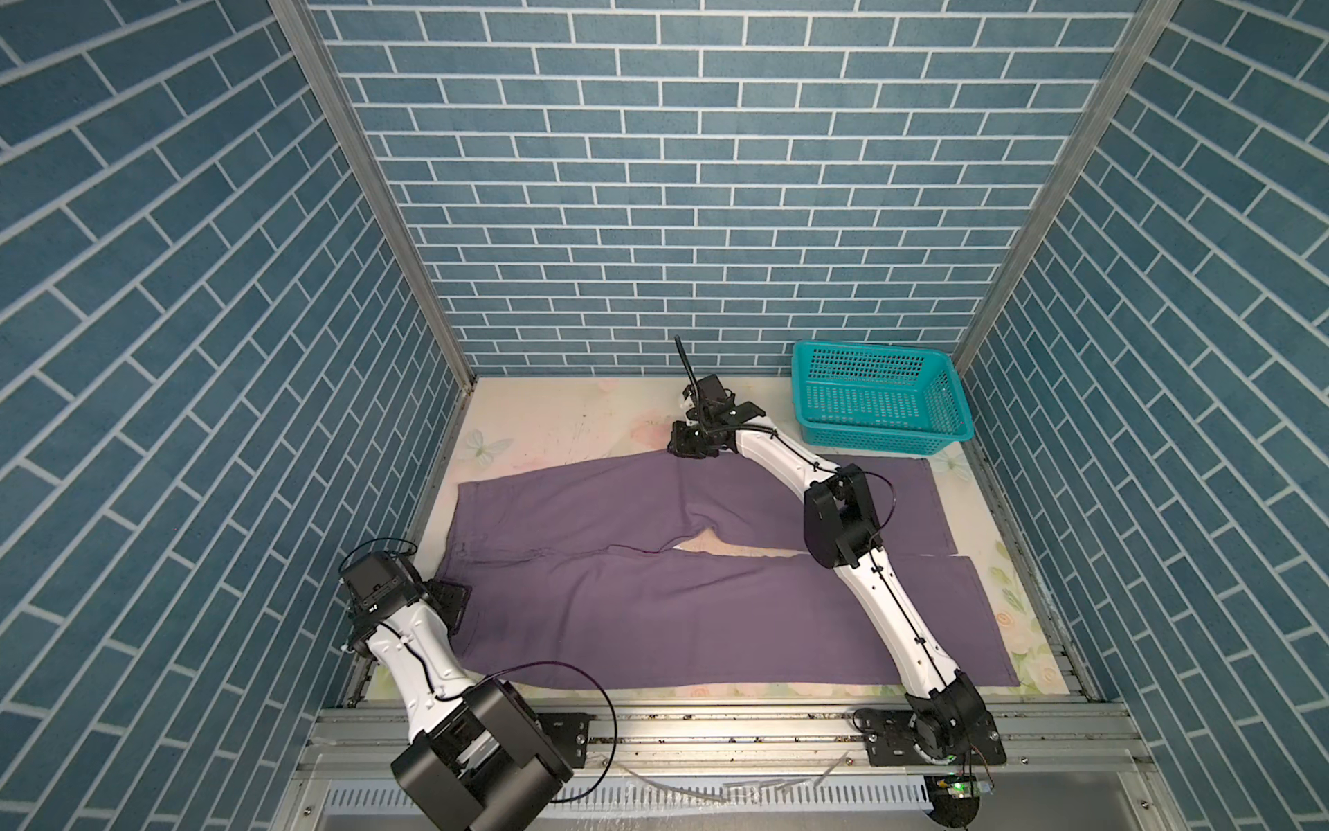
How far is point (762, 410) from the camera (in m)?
0.853
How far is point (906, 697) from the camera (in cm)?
70.7
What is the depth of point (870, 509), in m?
0.714
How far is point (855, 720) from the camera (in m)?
0.760
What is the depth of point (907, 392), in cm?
120.9
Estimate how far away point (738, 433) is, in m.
0.824
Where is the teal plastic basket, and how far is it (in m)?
(862, 401), 1.192 m
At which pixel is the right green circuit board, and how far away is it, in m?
(958, 788), 0.730 m
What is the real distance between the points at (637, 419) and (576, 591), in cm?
41.2
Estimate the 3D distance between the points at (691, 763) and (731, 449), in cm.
47.0
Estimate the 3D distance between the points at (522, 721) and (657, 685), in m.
0.417
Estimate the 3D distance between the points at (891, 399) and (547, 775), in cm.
103.4
